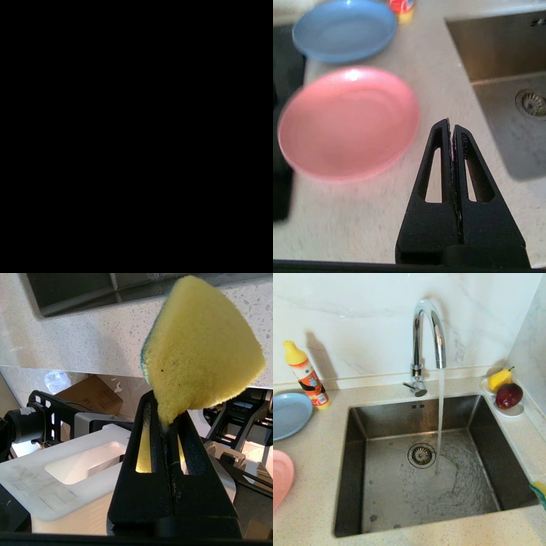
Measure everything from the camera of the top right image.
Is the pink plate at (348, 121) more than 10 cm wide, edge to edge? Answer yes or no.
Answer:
yes
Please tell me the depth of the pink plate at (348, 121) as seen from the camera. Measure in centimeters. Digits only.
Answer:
38.7
